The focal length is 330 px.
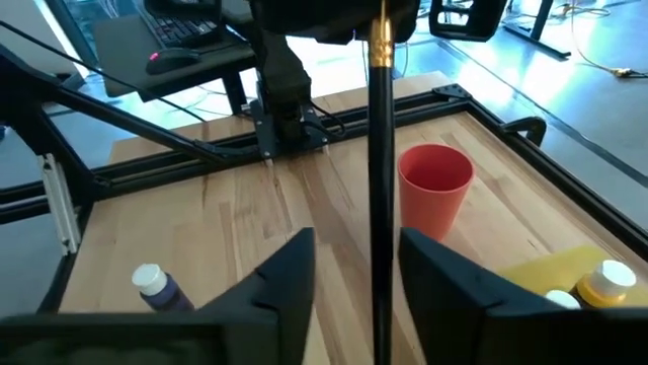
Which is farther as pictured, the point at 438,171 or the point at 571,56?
the point at 571,56

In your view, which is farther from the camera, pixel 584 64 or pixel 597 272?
pixel 584 64

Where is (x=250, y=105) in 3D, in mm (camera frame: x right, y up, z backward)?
(-171, 163, -703)

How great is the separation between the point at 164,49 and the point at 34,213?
0.47 meters

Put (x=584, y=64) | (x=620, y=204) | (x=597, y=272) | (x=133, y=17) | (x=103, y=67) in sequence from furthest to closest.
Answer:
(x=584, y=64)
(x=620, y=204)
(x=133, y=17)
(x=103, y=67)
(x=597, y=272)

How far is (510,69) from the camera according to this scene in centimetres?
266.5

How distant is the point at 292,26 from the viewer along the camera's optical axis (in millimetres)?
139

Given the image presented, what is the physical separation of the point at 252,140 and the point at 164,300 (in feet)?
1.19

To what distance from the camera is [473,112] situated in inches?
26.16

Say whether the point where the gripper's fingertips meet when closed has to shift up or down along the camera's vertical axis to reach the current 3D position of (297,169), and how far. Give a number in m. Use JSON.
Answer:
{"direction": "up", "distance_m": 0.040}

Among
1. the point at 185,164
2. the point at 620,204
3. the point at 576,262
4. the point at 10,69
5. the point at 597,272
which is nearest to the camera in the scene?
the point at 597,272

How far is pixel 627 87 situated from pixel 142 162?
3.06 m

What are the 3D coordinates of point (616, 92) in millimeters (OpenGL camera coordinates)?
(2005, 626, -2280)

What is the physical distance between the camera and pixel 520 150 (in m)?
0.57

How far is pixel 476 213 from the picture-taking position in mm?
482

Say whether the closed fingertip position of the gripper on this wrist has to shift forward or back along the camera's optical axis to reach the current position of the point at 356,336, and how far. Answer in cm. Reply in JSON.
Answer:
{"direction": "forward", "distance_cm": 25.7}

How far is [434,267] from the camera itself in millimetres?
76

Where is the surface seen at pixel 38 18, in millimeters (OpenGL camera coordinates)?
(-2382, 1331, -2654)

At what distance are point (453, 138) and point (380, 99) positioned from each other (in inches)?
22.39

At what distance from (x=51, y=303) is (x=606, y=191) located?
212.7 cm

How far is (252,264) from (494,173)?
408 mm

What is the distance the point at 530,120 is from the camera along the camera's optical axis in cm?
57.4

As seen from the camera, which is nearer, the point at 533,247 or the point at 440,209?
the point at 440,209

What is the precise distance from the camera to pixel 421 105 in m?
0.70

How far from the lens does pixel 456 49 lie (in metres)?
3.03

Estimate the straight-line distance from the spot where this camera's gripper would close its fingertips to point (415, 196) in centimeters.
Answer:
27.6

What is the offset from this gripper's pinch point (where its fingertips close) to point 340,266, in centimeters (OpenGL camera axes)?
(0.3, -9.3, -32.6)
